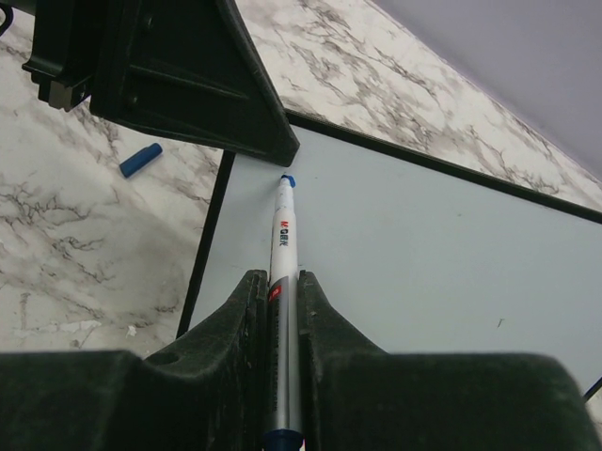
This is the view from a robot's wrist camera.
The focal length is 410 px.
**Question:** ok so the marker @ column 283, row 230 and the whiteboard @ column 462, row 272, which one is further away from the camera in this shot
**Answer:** the whiteboard

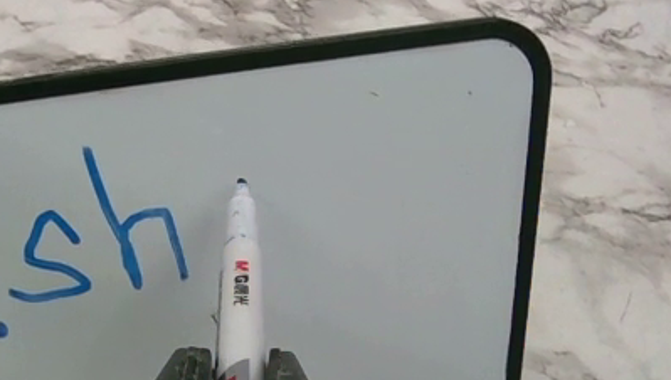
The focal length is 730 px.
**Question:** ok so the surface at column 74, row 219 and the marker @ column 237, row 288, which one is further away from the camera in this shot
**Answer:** the surface at column 74, row 219

